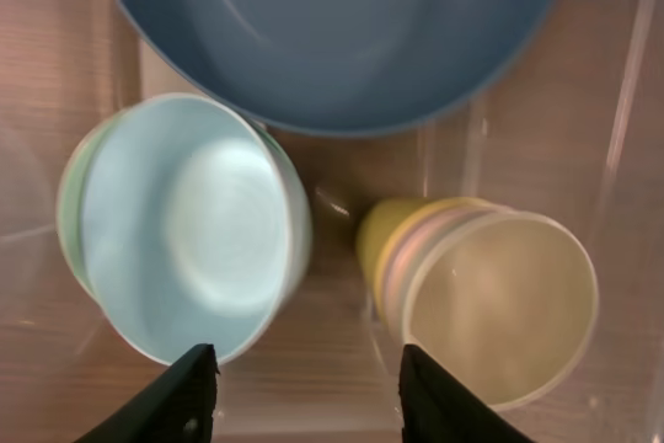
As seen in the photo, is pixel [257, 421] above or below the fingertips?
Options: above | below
below
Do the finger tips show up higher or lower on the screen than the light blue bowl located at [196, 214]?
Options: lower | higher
lower
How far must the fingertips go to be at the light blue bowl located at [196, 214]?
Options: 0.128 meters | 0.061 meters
0.128 meters
